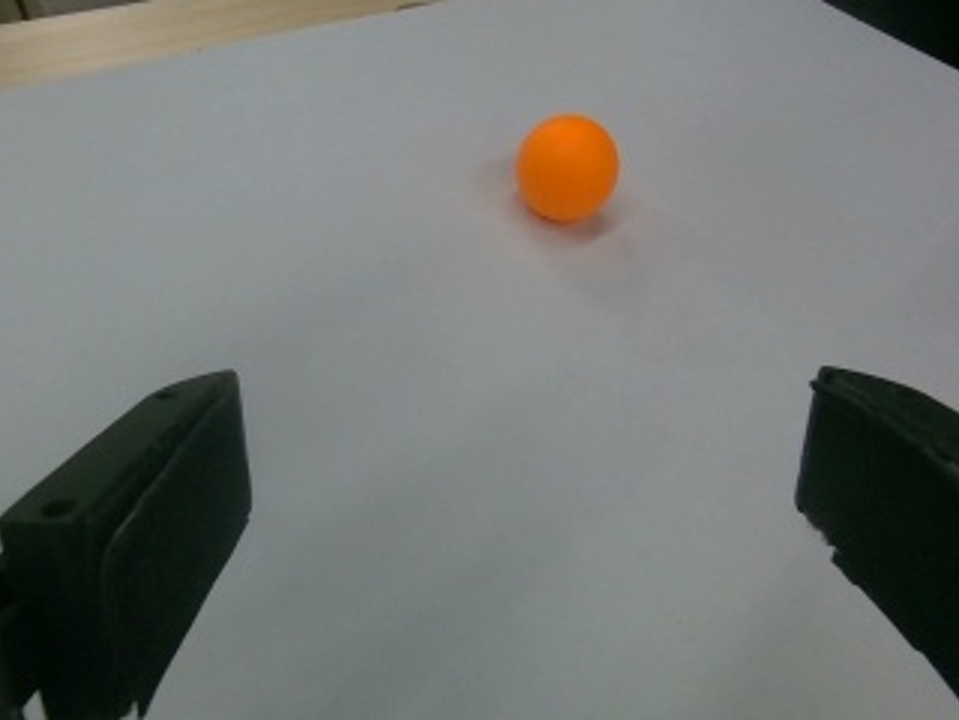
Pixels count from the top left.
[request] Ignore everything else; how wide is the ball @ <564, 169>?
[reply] Around 1.5 in, I'd say.
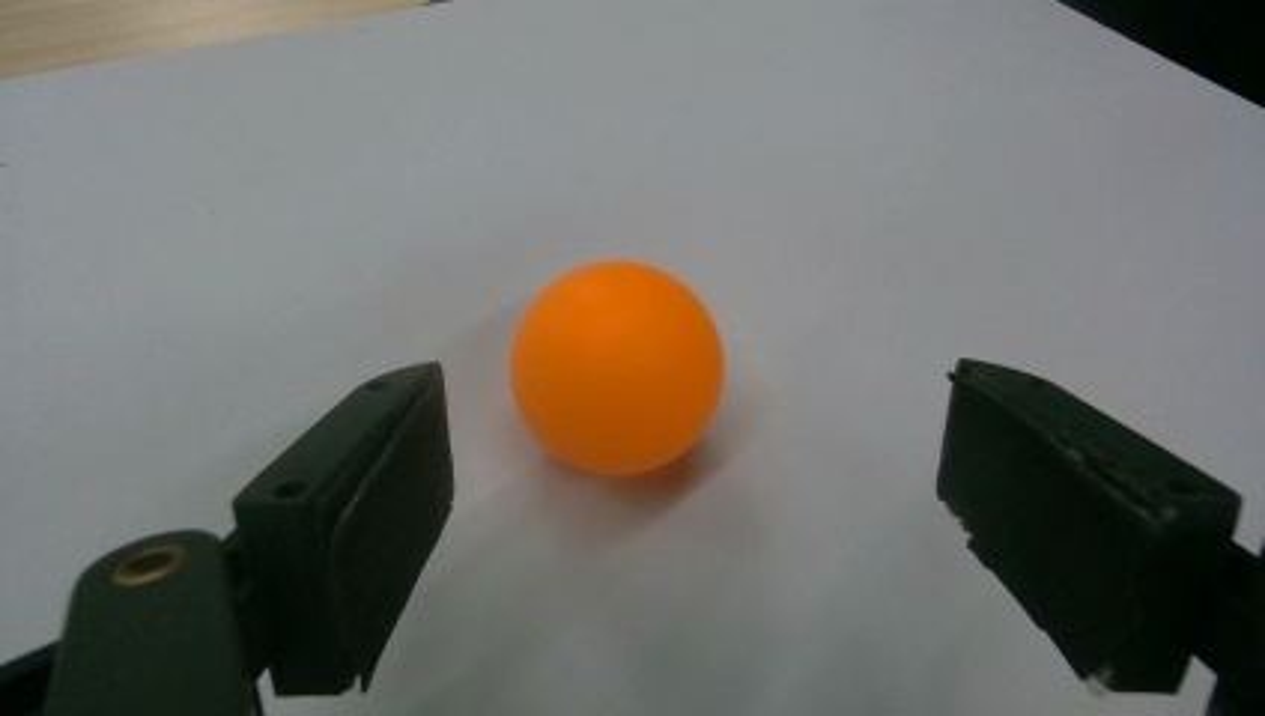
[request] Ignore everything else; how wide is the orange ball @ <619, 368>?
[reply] Around 1.5 in, I'd say.
